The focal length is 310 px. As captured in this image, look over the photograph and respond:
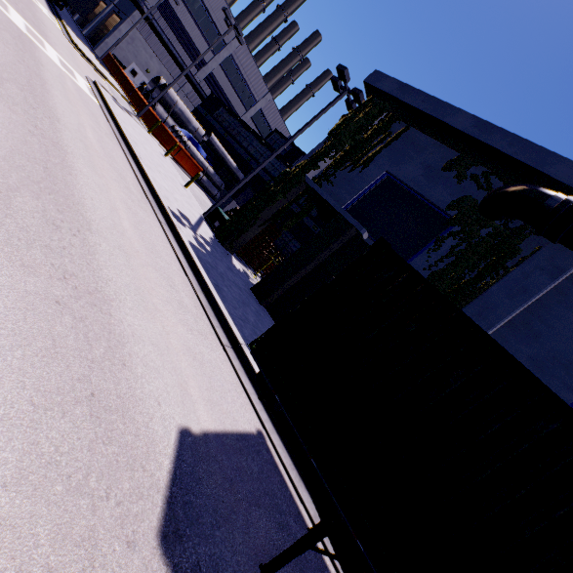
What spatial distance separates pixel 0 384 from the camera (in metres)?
2.54

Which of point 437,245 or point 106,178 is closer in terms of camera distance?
point 106,178

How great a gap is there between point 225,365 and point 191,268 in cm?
361

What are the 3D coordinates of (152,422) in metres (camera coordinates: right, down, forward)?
(-1.58, 1.61, 3.65)

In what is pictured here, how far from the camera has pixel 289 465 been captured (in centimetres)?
561

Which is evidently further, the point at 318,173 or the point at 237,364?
the point at 318,173

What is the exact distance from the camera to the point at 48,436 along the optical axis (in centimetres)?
255

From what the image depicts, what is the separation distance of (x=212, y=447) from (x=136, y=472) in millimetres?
1380

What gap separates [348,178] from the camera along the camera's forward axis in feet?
46.7

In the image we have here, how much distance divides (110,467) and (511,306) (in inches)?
414

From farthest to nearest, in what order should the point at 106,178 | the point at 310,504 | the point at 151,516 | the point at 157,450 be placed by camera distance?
the point at 106,178 → the point at 310,504 → the point at 157,450 → the point at 151,516

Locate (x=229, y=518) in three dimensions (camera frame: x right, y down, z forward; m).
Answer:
(-0.67, 2.73, 3.58)

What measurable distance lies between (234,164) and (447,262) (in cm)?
2403

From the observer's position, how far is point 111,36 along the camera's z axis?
3381cm

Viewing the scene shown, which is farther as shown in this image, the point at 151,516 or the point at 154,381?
the point at 154,381

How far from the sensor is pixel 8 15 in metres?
12.3

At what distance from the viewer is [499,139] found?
1082 cm

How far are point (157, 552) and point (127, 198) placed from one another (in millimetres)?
8473

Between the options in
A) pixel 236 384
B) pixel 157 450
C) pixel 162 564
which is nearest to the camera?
pixel 162 564

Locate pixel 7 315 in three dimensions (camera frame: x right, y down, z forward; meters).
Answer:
(-2.72, 0.29, 3.04)

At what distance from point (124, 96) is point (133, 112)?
293 centimetres

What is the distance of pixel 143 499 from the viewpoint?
2.86 m

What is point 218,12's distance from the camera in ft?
122
